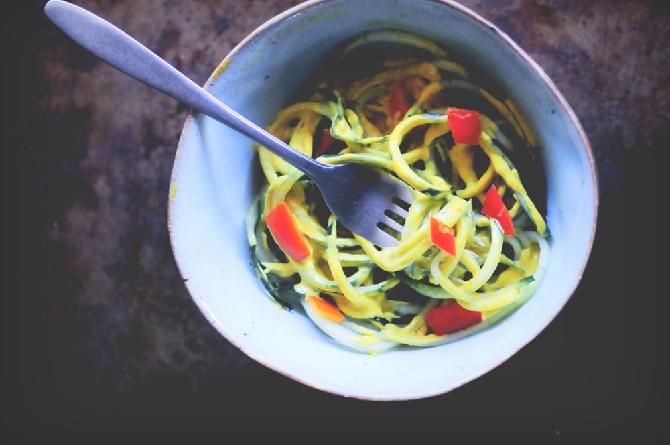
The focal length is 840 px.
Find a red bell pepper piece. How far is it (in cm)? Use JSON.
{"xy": [287, 232], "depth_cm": 34.0}
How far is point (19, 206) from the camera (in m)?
0.410
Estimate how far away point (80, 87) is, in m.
0.400
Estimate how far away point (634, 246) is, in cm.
37.2
